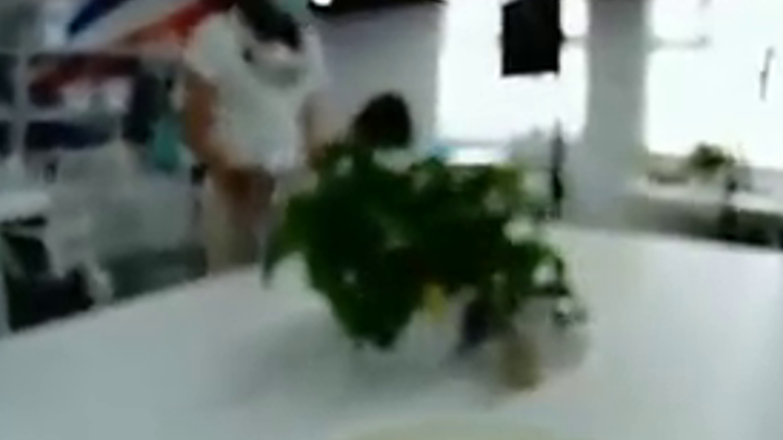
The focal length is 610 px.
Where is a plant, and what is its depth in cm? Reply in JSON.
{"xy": [395, 238], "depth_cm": 69.3}
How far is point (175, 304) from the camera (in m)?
1.085
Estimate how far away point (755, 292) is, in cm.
126.7
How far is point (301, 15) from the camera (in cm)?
152.3
